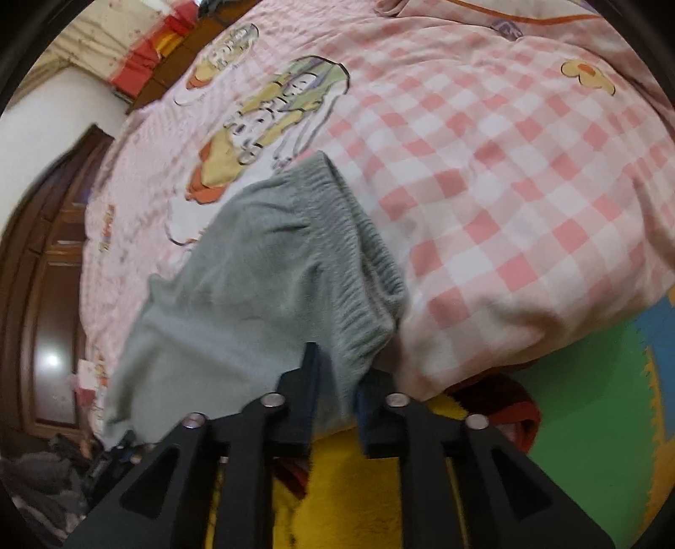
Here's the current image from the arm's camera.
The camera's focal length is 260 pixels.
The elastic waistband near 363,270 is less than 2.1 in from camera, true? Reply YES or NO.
NO
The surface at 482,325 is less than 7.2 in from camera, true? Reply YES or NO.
YES
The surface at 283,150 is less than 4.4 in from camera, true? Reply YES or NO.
NO
